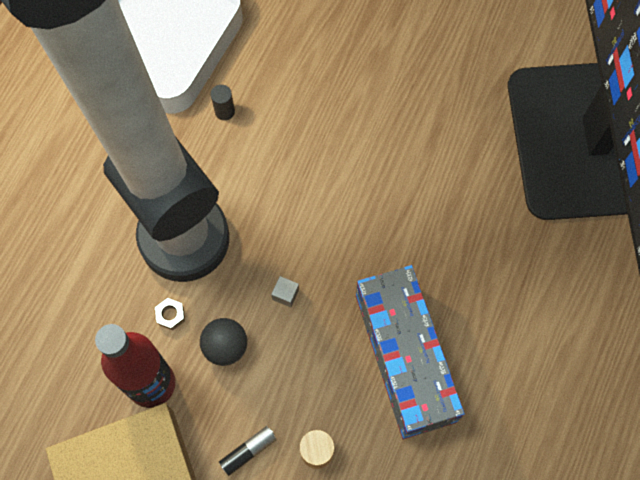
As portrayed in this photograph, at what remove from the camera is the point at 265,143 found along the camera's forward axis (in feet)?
4.091

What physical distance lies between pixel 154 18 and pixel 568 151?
23.40 inches

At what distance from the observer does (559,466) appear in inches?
43.55

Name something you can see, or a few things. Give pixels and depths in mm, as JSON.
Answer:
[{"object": "bottle", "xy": [135, 366], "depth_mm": 978}, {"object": "battery", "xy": [247, 450], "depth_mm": 1093}]

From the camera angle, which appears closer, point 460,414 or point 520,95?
point 460,414

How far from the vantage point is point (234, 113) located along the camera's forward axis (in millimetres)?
1260

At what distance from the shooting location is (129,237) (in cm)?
120.3

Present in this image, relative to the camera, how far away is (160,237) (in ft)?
3.334

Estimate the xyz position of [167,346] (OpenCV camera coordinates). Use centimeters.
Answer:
(-18.8, 13.1, 115.6)

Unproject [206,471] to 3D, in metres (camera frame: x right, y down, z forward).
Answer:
(-0.134, 0.273, 1.105)

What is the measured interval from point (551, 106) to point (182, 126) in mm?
494

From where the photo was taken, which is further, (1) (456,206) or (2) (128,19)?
(2) (128,19)

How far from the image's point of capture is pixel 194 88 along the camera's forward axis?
4.092ft

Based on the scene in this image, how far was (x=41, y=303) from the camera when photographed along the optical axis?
3.853ft

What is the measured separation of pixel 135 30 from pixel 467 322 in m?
0.605

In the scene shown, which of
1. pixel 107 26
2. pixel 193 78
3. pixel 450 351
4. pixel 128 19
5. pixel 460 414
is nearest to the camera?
pixel 107 26

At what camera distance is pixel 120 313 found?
1.170m

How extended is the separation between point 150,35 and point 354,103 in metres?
0.300
